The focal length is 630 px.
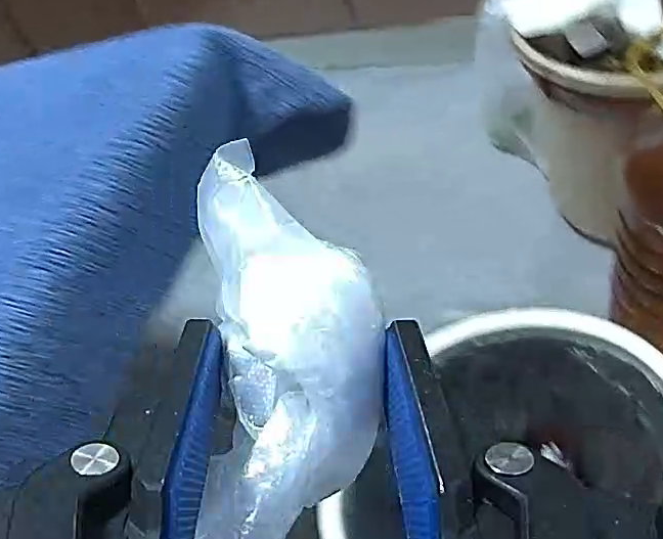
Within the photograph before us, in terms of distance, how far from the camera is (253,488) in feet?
0.360

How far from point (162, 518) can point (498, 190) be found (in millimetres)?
854

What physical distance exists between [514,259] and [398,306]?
16.0 centimetres

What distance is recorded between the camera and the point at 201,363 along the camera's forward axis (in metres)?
0.105

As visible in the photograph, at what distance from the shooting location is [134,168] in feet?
1.096

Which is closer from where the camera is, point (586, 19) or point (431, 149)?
point (586, 19)

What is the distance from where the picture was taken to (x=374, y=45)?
110.5 cm

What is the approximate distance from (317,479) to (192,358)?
3.3 centimetres

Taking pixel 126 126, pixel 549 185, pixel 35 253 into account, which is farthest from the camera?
pixel 549 185

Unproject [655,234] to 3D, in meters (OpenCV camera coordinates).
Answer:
(0.285, -0.022, 0.505)

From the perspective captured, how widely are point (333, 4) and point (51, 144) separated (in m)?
0.816

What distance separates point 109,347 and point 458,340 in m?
0.236

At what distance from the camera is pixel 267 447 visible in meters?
0.111

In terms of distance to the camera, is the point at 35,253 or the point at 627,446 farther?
the point at 627,446

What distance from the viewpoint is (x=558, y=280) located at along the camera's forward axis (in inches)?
29.58

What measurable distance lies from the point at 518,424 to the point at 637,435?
117 millimetres

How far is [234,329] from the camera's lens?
0.386 feet

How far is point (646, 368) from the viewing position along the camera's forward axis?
1.235ft

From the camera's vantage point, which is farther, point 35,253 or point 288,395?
point 35,253

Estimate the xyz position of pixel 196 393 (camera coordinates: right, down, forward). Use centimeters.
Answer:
(-2.1, 2.0, 9.7)

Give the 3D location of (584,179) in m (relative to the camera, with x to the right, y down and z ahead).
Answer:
(0.294, -0.097, 0.685)

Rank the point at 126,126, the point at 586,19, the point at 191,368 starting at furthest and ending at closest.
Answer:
the point at 586,19 > the point at 126,126 > the point at 191,368

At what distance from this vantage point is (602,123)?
0.580 m
